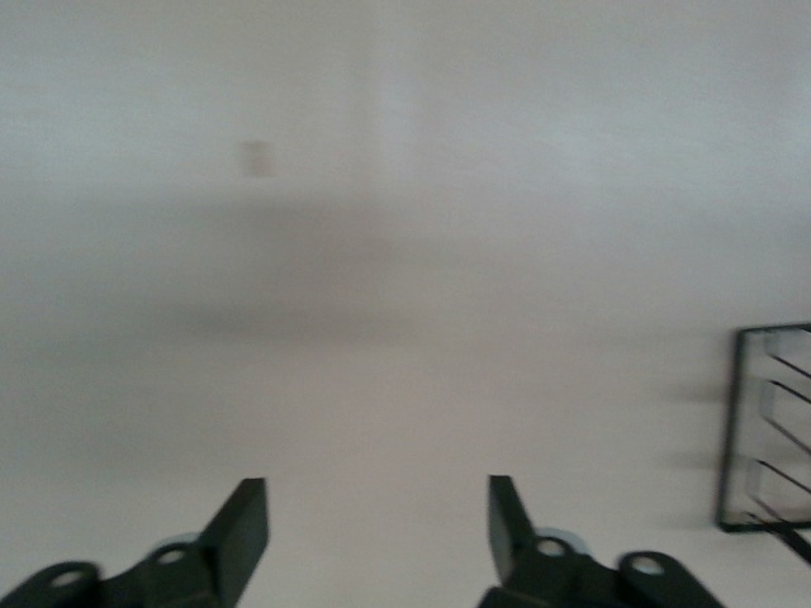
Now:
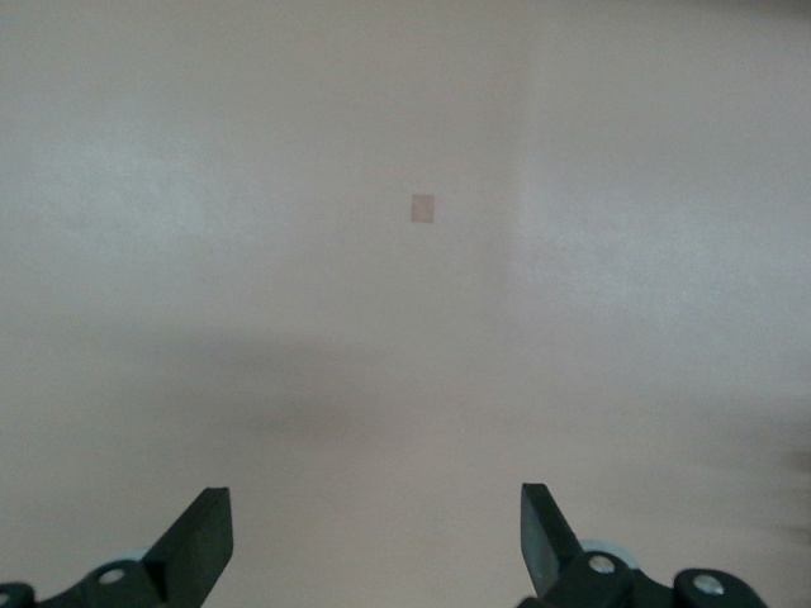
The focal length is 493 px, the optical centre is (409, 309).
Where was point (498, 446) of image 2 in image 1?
[385, 413]
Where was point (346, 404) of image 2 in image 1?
[216, 390]
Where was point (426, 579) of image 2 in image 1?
[332, 542]
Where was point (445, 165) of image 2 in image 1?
[274, 102]
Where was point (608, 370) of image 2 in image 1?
[494, 323]
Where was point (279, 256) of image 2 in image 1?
[101, 237]
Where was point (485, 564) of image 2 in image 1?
[389, 522]
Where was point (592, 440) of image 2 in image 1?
[483, 396]
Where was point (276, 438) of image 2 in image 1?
[151, 432]
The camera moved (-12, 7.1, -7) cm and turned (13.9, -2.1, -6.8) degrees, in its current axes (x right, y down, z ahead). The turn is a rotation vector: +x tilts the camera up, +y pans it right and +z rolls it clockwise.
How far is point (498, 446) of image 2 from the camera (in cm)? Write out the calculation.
Same point in image 1: (385, 413)
Lens distortion: small
Corrected for the turn = (385, 413) rotated by (-13.9, 2.1, 6.8) degrees = (381, 544)
Parallax in x = 381 - 498 = -117 px
Pixels from centre = 381 - 409 = -28 px
Depth = (focal length · move right - pixels from centre · move ahead) / parallax = (493 · (-12) - (-28) · (-7)) / (-117) = (-5916 - 196) / (-117) = -6112 / (-117) = 52.2 cm
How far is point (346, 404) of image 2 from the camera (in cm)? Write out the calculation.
Same point in image 1: (216, 390)
Lens distortion: small
Corrected for the turn = (216, 390) rotated by (-13.9, 2.1, 6.8) degrees = (209, 494)
Parallax in x = 209 - 346 = -137 px
Pixels from centre = 209 - 409 = -200 px
Depth = (focal length · move right - pixels from centre · move ahead) / parallax = (493 · (-12) - (-200) · (-7)) / (-137) = (-5916 - 1400) / (-137) = -7316 / (-137) = 53.4 cm
